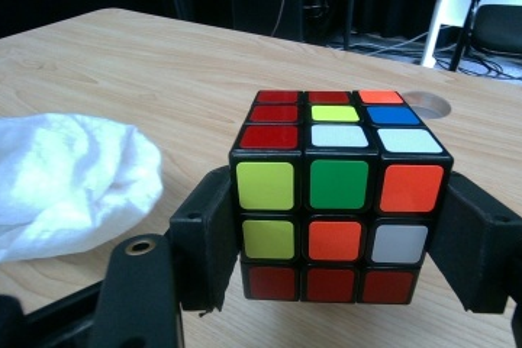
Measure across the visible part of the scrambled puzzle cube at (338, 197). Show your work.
True span ≈ 5.3 cm
Edge pixels: (235, 197), (441, 197)
Span in the image = 441 − 235 = 206 px
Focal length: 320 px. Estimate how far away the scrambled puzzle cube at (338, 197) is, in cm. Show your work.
Depth = focal length × true span / span in the image = 320 × 5.3 / 206 = 8.2 cm
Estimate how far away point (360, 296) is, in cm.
9.7
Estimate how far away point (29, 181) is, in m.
0.12
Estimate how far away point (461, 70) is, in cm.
166.6
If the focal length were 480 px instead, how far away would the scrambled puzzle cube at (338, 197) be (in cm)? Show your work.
Depth = focal length × true span / span in the image = 480 × 5.3 / 206 = 12.3 cm
